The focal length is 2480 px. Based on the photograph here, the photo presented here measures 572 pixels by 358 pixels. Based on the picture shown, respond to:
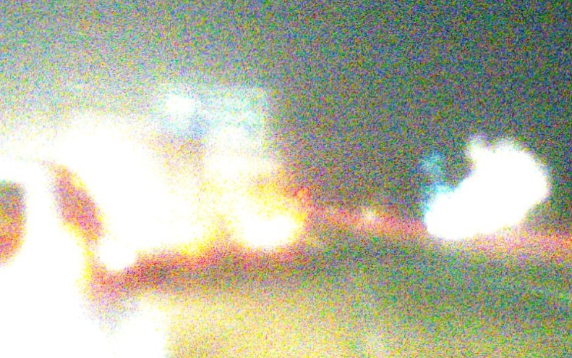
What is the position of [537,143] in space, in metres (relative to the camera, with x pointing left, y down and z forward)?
(-7.89, -1.13, 77.58)

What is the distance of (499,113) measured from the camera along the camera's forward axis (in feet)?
255

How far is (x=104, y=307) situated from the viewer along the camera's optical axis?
1262 cm

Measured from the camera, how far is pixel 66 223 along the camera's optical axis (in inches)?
475

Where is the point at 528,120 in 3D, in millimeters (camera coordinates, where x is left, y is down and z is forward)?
(-7616, -1809, 77576)

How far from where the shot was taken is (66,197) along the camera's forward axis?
1228 cm

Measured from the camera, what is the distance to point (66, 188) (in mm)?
12387

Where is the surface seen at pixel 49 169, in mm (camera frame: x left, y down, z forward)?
(1153, -46, 12163)

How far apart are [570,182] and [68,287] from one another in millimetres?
66465

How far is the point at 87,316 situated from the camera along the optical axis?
1224cm

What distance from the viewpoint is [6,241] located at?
11.4 m

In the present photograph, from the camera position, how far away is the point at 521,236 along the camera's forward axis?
77.6 metres

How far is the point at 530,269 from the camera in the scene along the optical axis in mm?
77505
